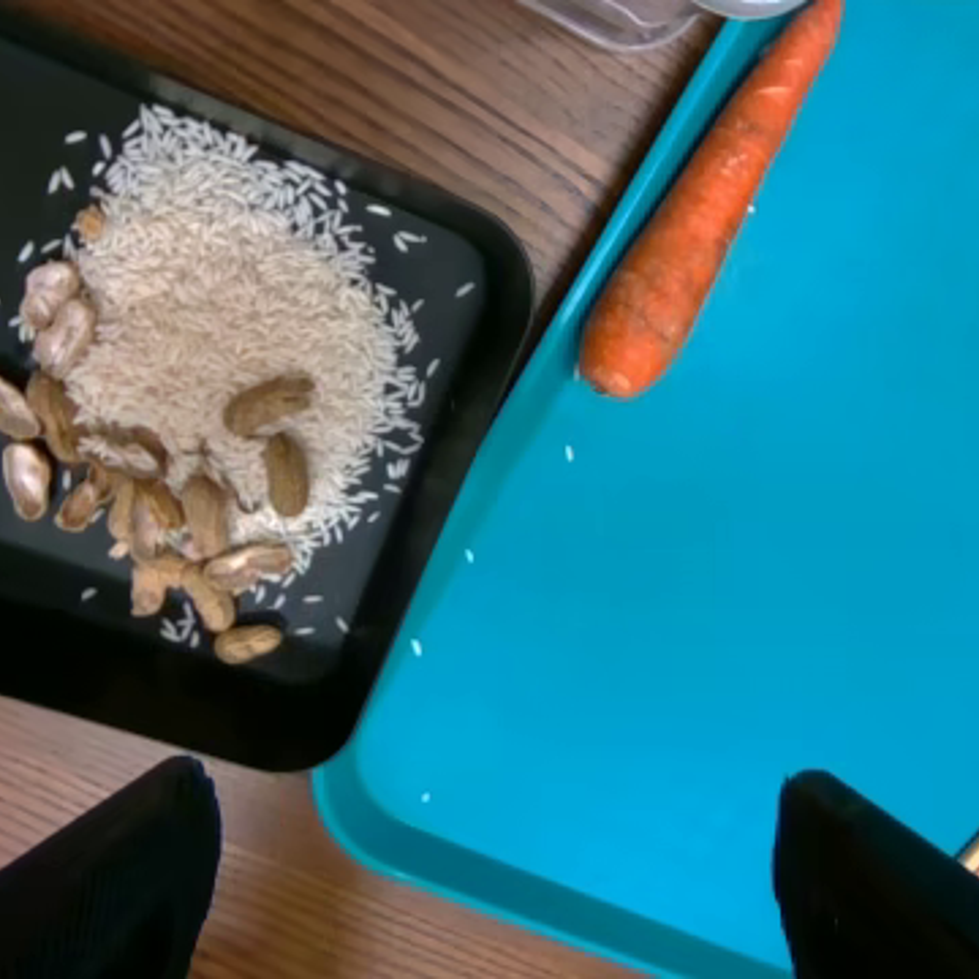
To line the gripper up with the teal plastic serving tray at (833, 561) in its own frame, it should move 0.120 m right and 0.089 m down.
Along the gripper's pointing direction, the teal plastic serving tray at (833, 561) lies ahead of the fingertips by 0.203 m.
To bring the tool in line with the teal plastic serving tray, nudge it right.
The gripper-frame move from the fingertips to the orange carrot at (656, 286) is 0.046 m right, 0.013 m up and 0.185 m forward.
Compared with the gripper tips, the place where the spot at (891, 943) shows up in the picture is lower.
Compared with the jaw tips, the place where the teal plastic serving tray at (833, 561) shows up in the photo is higher.
